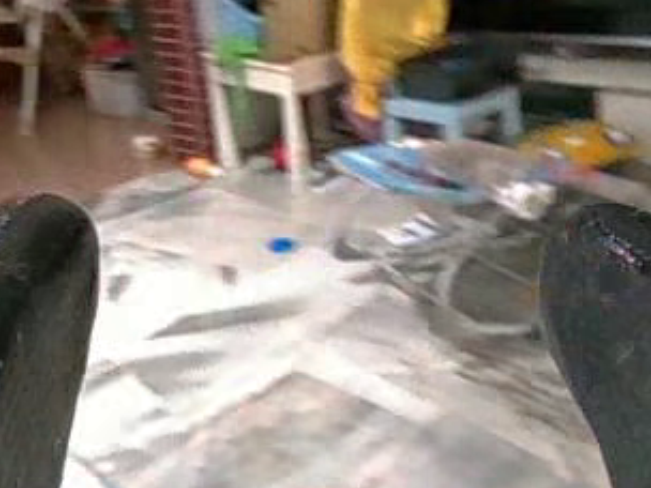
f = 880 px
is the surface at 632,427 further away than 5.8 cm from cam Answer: yes
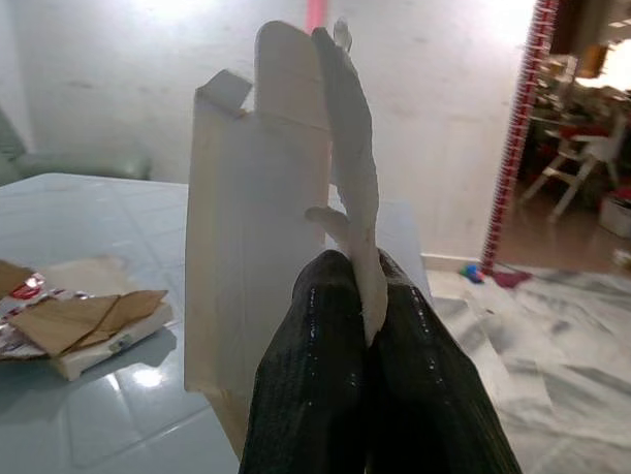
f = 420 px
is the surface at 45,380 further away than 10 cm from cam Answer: yes
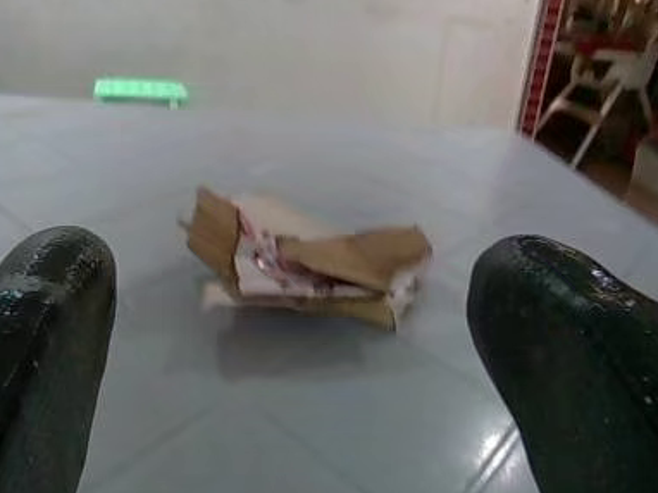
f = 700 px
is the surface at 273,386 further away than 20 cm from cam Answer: yes
